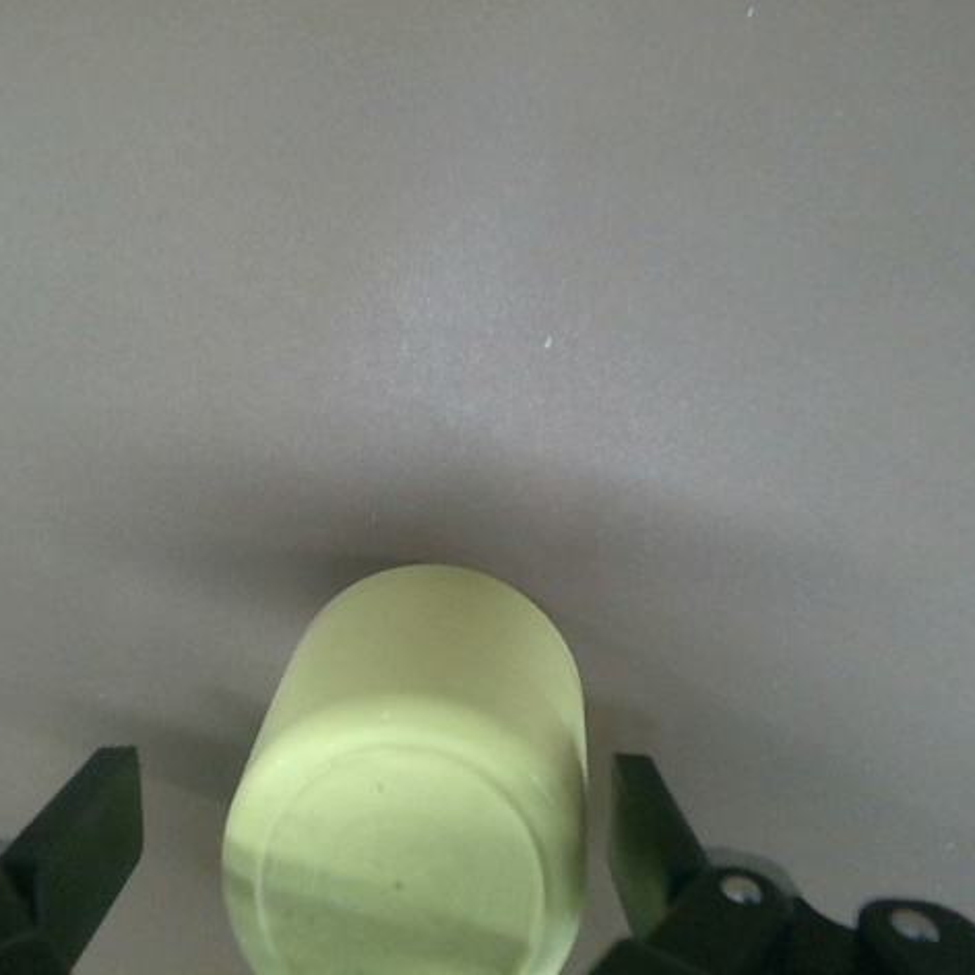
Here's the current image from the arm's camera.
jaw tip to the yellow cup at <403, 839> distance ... 4.9 cm.
